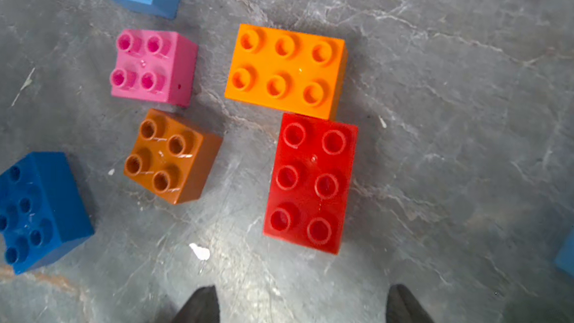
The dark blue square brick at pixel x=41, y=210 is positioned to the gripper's left.
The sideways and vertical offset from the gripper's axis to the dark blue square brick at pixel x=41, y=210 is 12.8 centimetres left and 2.4 centimetres down.
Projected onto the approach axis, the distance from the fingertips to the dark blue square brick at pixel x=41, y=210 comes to 6.2 centimetres.
